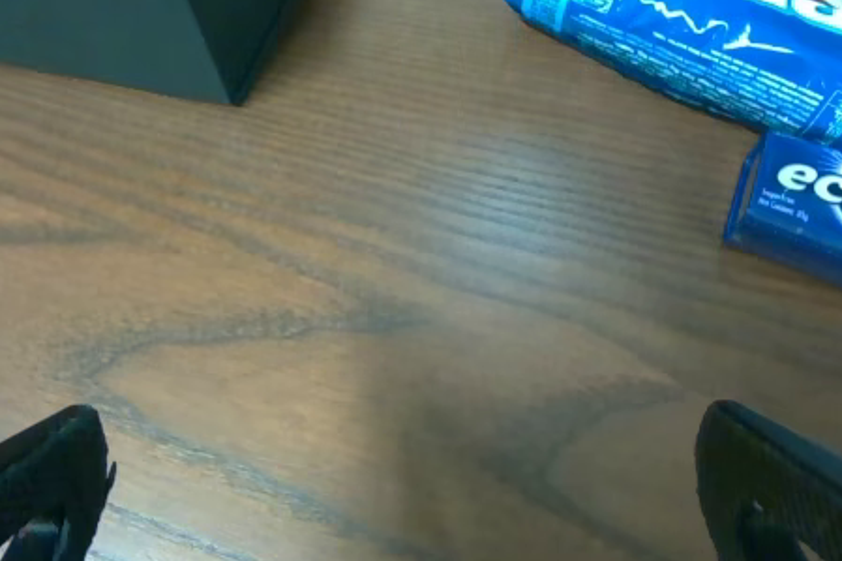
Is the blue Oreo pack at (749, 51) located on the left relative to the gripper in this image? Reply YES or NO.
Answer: NO
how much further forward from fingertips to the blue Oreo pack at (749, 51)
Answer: about 0.134 meters
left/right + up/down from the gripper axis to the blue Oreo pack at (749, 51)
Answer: right 0.117 meters, up 0.042 meters
